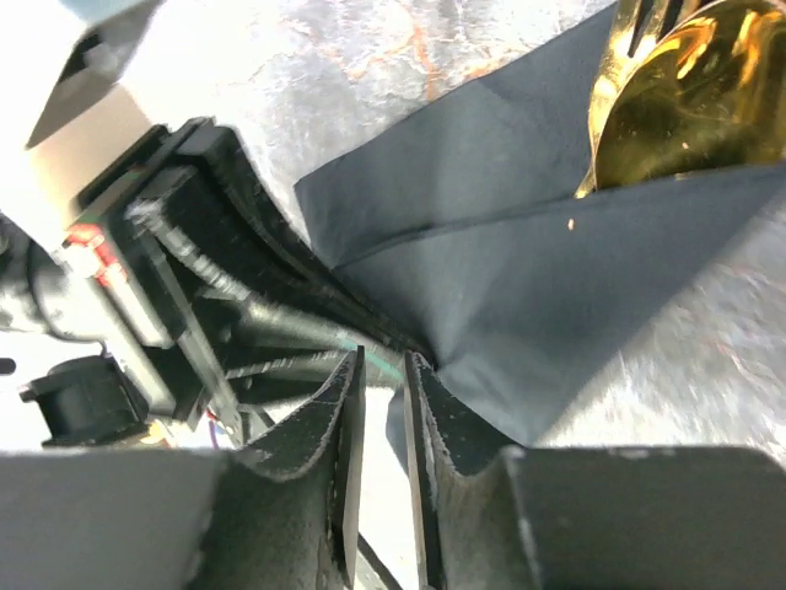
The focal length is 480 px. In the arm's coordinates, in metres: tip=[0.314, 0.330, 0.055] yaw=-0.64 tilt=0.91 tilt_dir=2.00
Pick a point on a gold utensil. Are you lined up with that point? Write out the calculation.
Gold utensil: at (703, 105)
Where the gripper would land if lowered straight down: (468, 319)
Gap right in the image: about 0.058 m
Gap up in the image: about 0.077 m
Image right, in the arm's axes = (cos(yaw), sin(yaw)) = (cos(-0.64), sin(-0.64)) = (0.802, -0.597)
Image up, in the arm's axes = (-sin(yaw), cos(yaw)) = (0.597, 0.802)
Move = gap right * image right + gap up * image up = 0.058 * (0.802, -0.597) + 0.077 * (0.597, 0.802) = (0.092, 0.027) m
Goal = tip + move = (0.314, 0.330) + (0.092, 0.027) = (0.406, 0.357) m
Length of the move = sqrt(0.092^2 + 0.027^2) = 0.096 m
Lined up (within 0.02 m)? 0.096 >= 0.02, so no
